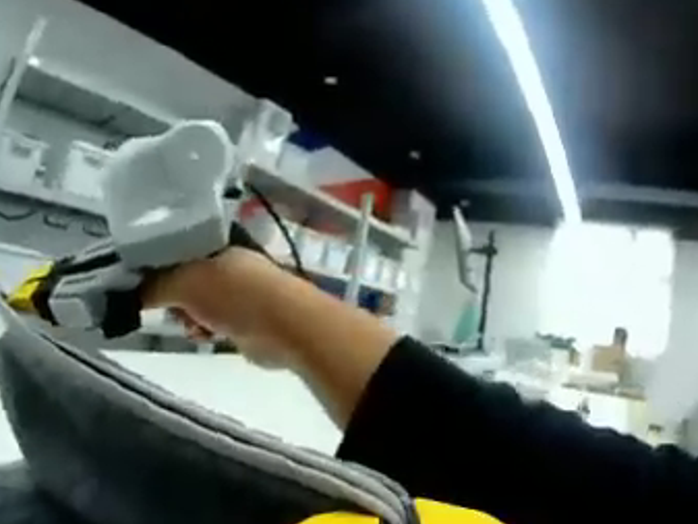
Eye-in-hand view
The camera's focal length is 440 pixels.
Input: Camera distance of the point at 104,154? Roughly is fine.
Output: around 1.9 m
Input: Camera distance of the point at 96,63? Roughly is fine.
Output: around 2.3 m
Input: Camera distance of the point at 427,1? Roughly is fine.
Output: around 2.3 m
Input: Camera distance of the point at 479,90? Roughly is fine.
Output: around 3.1 m
Input: Camera distance of the point at 547,187? Roughly is fine.
Output: around 4.6 m
Input: Camera distance of the point at 688,382? Roughly is fine.
Output: around 4.0 m
Input: The point at 491,102: less than 2 m from camera? (yes/no)
Output: no
